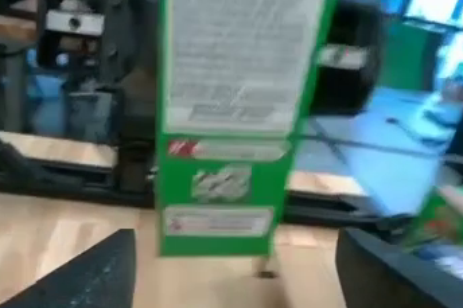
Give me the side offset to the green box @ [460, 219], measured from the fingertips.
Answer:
right 21.8 cm
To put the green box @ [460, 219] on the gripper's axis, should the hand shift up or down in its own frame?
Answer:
down
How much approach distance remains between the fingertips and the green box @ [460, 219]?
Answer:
approximately 25.6 cm
